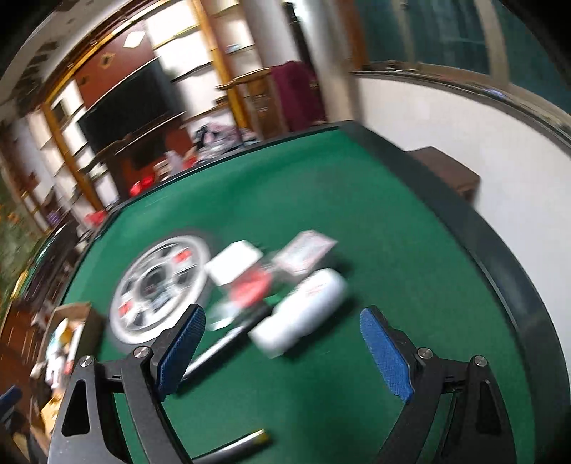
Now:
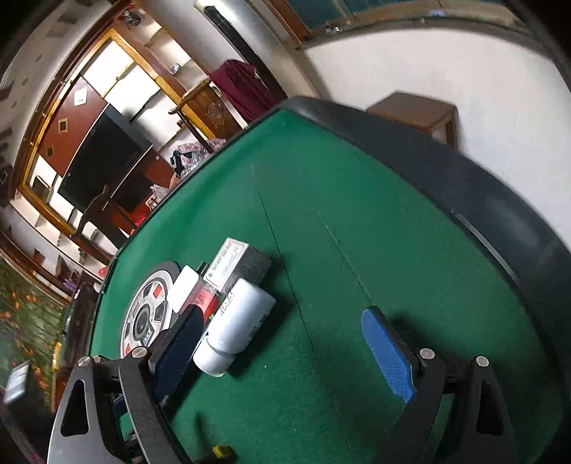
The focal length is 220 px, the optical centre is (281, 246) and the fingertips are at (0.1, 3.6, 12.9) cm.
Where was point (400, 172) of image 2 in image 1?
[443, 221]
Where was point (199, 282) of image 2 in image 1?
[260, 261]
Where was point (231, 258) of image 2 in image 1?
[315, 248]
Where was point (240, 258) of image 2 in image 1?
[327, 251]
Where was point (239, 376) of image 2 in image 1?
[295, 359]
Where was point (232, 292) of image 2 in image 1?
[310, 278]
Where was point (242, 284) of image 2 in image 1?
[330, 274]
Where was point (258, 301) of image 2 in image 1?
[340, 293]
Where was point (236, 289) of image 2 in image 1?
[320, 276]
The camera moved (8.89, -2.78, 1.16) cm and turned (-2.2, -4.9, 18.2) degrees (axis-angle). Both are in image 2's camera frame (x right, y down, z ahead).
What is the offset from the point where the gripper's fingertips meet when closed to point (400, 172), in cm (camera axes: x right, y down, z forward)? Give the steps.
In image 1: (443, 221)
Lens distortion: too large to triangulate
Depth by eye ≈ 18.0 cm
Right of the camera ≈ 11.4 cm
Down from the camera ≈ -7.1 cm
Offset = (right, down, depth) - fingertips = (11.4, -7.1, 18.0) - (0.1, 3.6, 12.9) = (11.3, -10.7, 5.1) cm
Between the fingers? no
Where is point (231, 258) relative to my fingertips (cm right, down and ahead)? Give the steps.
In image 1: (315, 248)
Lens distortion: small
With the camera's turn undone = (315, 248) rotated by (2.2, 4.9, -18.2) degrees = (332, 226)
Shift in x = 332 - 231 = 101 px
Pixels from centre = 332 - 281 = 51 px
Depth = (focal length * move right - pixels from centre * move ahead) / shift = (220 * 8.89 - 51 * 1.16) / 101 = (1955.8 - 59.16) / 101 = 1896.64 / 101 = 18.8 cm
Right of the camera = (x - centre x) * depth / focal length = (231 - 281) * 18.8 / 220 = -4.3 cm
Down from the camera = (y - centre y) * depth / focal length = (258 - 246) * 18.8 / 220 = 1.0 cm
Offset = (right, down, depth) - fingertips = (-4.3, 1.0, 18.8) - (0.1, 3.6, 12.9) = (-4.4, -2.6, 5.9) cm
Between the fingers? no
